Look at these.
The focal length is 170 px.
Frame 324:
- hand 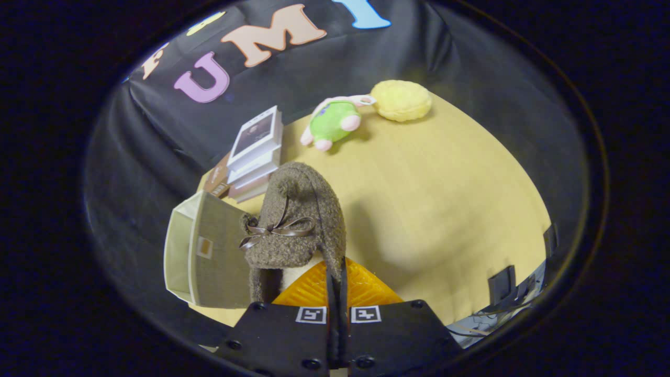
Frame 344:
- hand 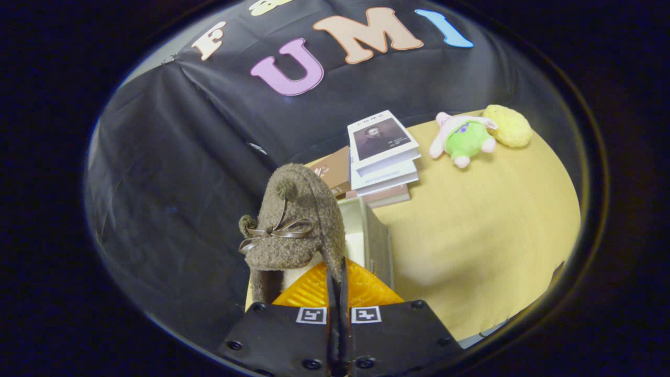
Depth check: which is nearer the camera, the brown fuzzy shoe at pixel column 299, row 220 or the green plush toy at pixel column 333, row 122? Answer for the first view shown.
The brown fuzzy shoe
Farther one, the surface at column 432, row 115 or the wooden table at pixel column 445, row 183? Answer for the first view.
The surface at column 432, row 115
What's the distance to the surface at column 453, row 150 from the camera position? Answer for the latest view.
36.3 cm
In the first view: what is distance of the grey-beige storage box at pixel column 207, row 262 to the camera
21.6 cm
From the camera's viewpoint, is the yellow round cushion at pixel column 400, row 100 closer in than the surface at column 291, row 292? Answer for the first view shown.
No
